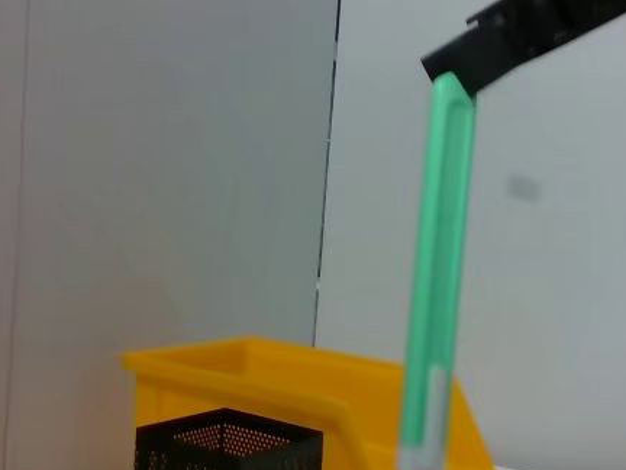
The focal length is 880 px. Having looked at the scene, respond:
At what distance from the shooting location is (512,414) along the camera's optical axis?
0.850 m

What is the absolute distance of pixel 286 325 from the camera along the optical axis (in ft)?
2.823

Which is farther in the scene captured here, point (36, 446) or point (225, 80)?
point (225, 80)

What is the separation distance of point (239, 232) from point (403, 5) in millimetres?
290

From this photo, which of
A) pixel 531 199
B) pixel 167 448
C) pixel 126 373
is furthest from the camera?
pixel 531 199

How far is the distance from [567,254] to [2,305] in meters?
0.513

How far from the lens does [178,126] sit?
2.272 ft

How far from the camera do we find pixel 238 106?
30.01 inches

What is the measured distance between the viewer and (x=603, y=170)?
2.679 ft

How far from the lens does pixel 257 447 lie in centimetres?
49.0

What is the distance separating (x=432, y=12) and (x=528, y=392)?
1.237 feet

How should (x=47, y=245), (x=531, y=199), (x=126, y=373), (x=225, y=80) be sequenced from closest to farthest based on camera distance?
(x=47, y=245) → (x=126, y=373) → (x=225, y=80) → (x=531, y=199)

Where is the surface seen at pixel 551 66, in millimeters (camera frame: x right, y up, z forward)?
(219, 156, 830)

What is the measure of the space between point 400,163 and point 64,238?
1.284ft

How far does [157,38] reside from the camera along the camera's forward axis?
0.663 m

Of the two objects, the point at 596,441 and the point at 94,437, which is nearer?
the point at 94,437

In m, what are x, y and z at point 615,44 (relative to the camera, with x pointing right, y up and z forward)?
(0.270, 0.171, 0.811)

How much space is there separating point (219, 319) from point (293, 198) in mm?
159

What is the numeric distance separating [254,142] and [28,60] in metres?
0.263

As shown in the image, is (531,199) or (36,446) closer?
(36,446)

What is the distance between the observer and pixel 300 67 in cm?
84.7

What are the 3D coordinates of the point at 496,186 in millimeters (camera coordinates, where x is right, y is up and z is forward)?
(175, 46, 850)

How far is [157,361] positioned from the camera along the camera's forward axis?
22.81 inches
